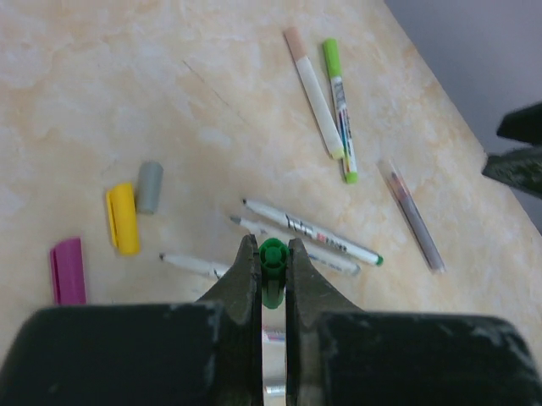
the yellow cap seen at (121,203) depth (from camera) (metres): 0.189
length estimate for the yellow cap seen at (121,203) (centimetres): 4.1
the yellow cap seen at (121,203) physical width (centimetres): 1.5
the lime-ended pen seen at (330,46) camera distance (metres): 0.307
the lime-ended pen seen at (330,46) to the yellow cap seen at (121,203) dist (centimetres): 23.5
